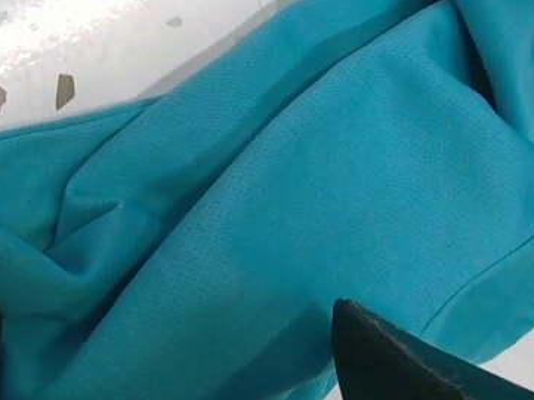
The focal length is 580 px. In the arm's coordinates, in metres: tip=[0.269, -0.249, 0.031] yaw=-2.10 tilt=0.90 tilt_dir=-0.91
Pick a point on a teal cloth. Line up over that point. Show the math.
Teal cloth: at (403, 151)
Going straight down, the gripper lands at: (162, 312)
Offset right in the picture ~ 0.070 m
Offset up in the picture ~ 0.042 m
Picture right, in the arm's axes = (cos(yaw), sin(yaw)) = (cos(-2.10), sin(-2.10)) = (-0.505, -0.863)
Picture up, in the arm's axes = (-sin(yaw), cos(yaw)) = (0.863, -0.505)
Move = offset right * picture right + offset up * picture up = 0.070 * (-0.505, -0.863) + 0.042 * (0.863, -0.505) = (0.001, -0.082) m
Target = tip + move = (0.269, -0.249) + (0.001, -0.082) = (0.270, -0.331) m
Length of the move = sqrt(0.001**2 + (-0.082)**2) = 0.082 m
Lined up before the move (within 0.02 m)? 0.082 >= 0.02, so no
